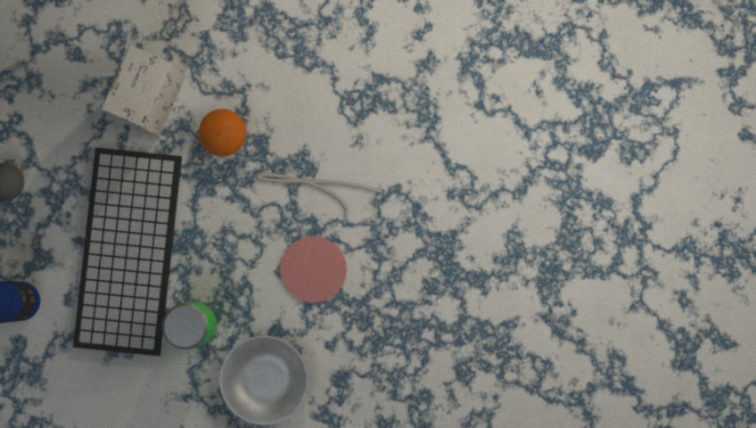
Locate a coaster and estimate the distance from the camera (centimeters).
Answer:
[313, 269], 228.1 centimeters

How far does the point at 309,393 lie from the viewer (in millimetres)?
2276

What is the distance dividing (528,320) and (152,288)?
1.852ft

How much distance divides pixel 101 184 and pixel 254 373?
36.4cm

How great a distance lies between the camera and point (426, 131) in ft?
7.527

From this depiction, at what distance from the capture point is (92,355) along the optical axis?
227.9 centimetres

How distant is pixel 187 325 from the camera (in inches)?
85.00

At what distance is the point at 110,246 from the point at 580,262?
0.705 m

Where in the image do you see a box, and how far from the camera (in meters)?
(143, 91), 2.135 meters

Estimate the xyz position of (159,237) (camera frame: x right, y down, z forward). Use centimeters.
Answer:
(-32.7, 3.5, 227.0)

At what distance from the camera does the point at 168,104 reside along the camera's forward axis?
2260 mm

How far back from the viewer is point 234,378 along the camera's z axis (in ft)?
7.439

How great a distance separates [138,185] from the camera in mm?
2274

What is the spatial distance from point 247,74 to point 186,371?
45.6 cm

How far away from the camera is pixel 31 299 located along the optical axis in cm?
222.5

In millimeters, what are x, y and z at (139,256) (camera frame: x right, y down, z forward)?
(-356, 63, 2272)

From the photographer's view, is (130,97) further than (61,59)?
No

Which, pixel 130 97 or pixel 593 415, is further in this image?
pixel 593 415
